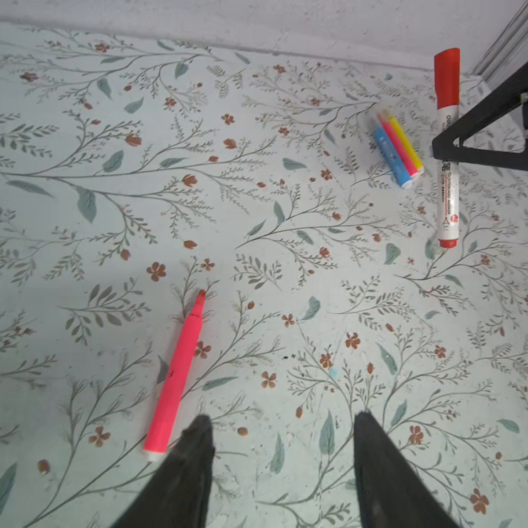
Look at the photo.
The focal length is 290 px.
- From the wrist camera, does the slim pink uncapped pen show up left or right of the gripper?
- Looks like left.
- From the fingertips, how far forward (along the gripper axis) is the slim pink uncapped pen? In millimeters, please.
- Close to 108 mm.
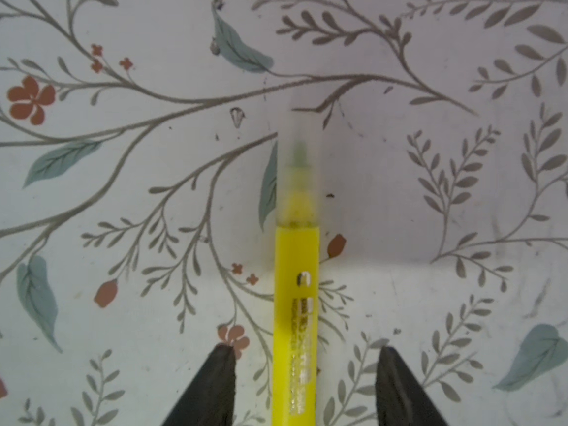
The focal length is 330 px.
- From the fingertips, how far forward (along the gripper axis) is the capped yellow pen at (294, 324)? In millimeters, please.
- Close to 16 mm.
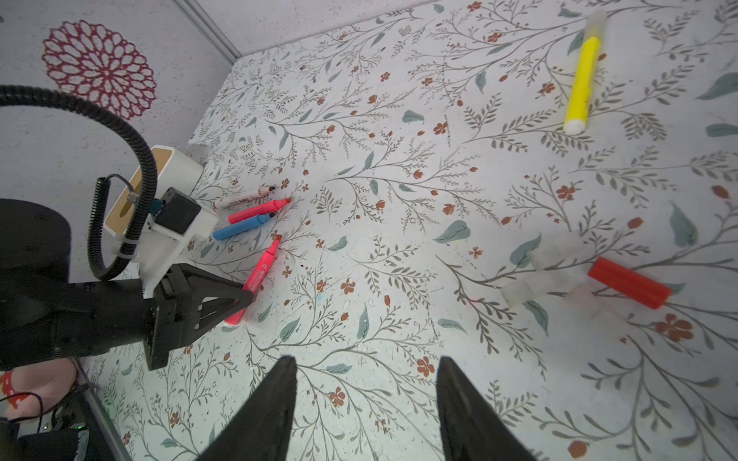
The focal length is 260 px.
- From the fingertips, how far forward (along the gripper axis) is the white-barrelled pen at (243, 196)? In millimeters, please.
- Close to 322 mm.
